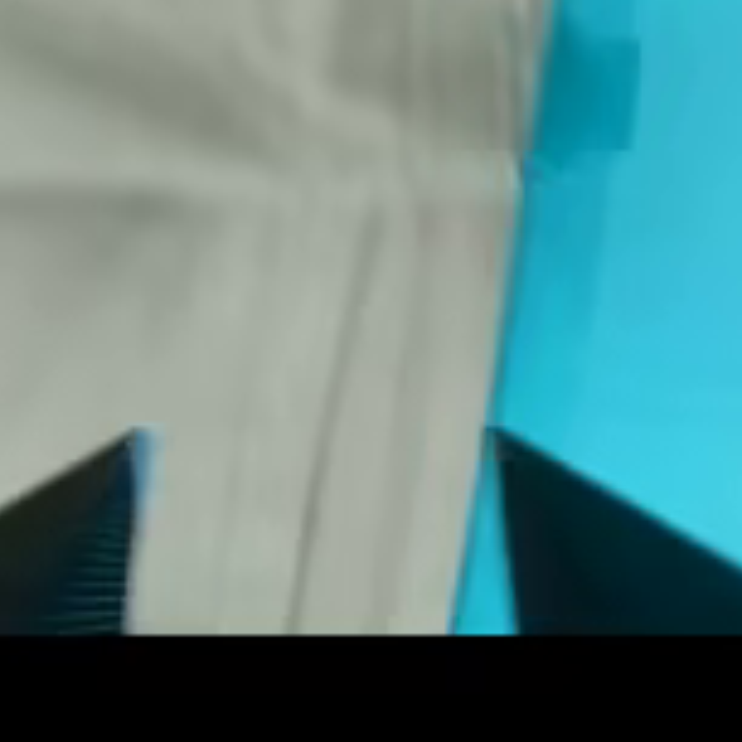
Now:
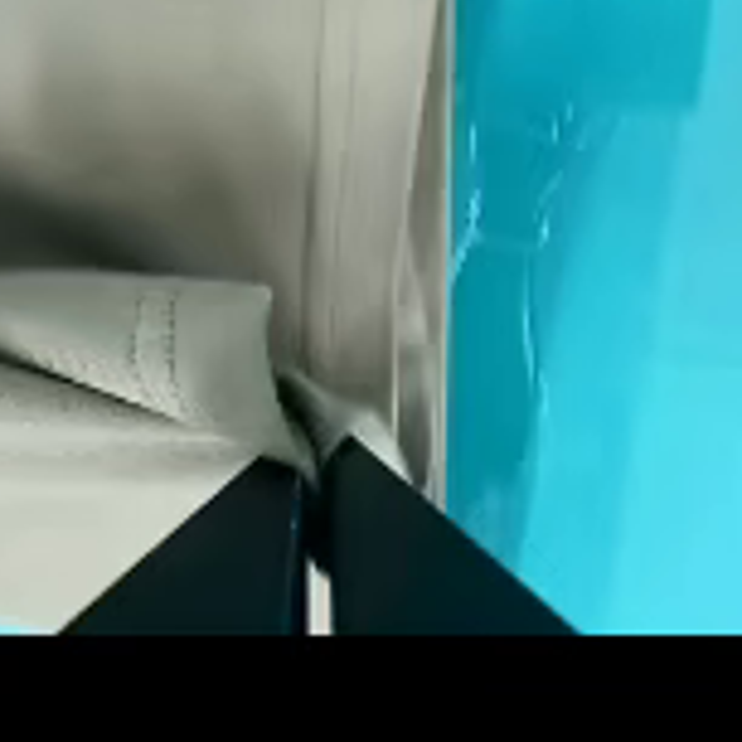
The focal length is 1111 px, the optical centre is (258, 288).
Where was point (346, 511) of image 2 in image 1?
on the gripper
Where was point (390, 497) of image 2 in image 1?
on the gripper
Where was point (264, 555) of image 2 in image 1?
on the gripper
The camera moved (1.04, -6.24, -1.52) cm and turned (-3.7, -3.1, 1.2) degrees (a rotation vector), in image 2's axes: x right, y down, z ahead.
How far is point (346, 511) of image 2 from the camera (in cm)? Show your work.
In image 1: it moves with the camera, so can't triangulate
Depth ≈ 14.1 cm
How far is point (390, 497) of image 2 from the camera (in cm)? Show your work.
In image 1: it moves with the camera, so can't triangulate
Depth ≈ 14.0 cm
